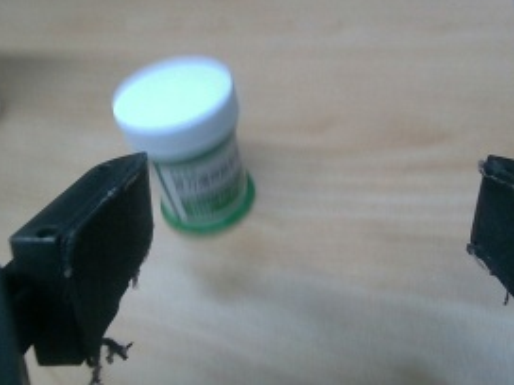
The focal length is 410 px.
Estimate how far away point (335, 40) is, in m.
0.258
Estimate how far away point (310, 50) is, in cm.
25.4
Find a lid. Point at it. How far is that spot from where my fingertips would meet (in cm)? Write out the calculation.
Where the fingertips would meet: at (303, 182), depth: about 11.2 cm
Lid: at (176, 106), depth: about 13.1 cm
Forward = object depth - fingertip depth = 13.1 - 11.2 = 1.9 cm
Right of the fingertips: about -3.9 cm
Down from the fingertips: about -2.3 cm
Straight-line distance = sqrt(forward^2 + right^2 + down^2) = sqrt(1.9^2 + (-3.9)^2 + (-2.3)^2) = 4.9 cm
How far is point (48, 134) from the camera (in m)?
0.222
